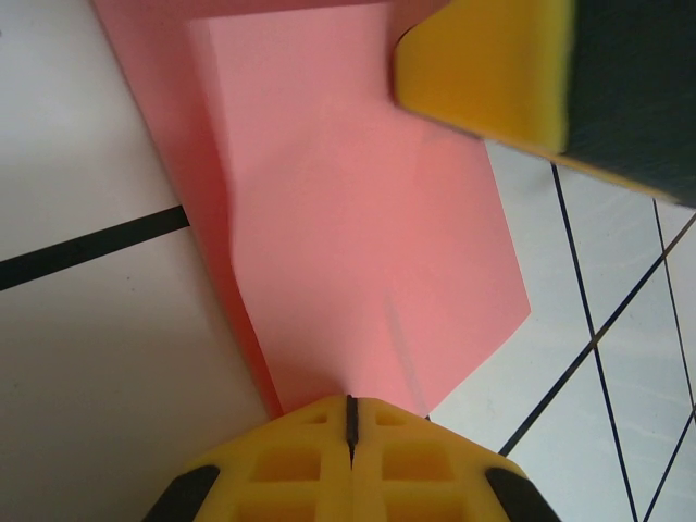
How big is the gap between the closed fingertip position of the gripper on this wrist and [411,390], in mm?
23

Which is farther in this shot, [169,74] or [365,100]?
[365,100]

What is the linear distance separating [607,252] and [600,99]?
0.466 ft

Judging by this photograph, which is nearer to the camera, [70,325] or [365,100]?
[70,325]

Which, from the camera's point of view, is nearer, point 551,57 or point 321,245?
point 551,57

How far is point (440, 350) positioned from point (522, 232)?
5.6 cm

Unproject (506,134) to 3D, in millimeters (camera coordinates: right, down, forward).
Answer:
(29, -24, 78)

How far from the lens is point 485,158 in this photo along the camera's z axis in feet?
0.436

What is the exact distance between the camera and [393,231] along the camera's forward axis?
0.108 metres

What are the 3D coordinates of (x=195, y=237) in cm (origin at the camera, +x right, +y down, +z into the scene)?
(-2.8, -0.5, 7.9)

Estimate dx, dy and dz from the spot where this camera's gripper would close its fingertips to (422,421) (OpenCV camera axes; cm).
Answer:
(1.3, -0.5, -1.5)

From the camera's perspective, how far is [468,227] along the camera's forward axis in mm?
127

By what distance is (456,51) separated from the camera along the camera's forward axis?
82mm

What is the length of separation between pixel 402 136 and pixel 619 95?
51mm

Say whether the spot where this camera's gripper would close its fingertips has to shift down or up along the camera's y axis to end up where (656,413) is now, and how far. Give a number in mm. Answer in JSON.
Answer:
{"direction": "down", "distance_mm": 42}

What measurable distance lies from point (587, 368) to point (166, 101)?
0.177 m

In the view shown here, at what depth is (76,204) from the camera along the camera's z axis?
0.221 ft

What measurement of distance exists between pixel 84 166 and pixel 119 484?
0.052 metres

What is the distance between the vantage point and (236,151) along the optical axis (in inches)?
3.26

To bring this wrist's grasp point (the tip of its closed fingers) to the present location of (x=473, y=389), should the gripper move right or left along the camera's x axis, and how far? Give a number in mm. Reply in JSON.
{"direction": "right", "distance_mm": 36}

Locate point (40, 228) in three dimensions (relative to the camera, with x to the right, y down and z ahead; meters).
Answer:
(-0.046, -0.005, 0.064)

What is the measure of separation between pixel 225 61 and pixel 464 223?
0.078m

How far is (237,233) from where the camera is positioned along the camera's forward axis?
83 millimetres

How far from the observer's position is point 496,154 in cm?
13.9

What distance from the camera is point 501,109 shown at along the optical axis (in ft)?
0.252
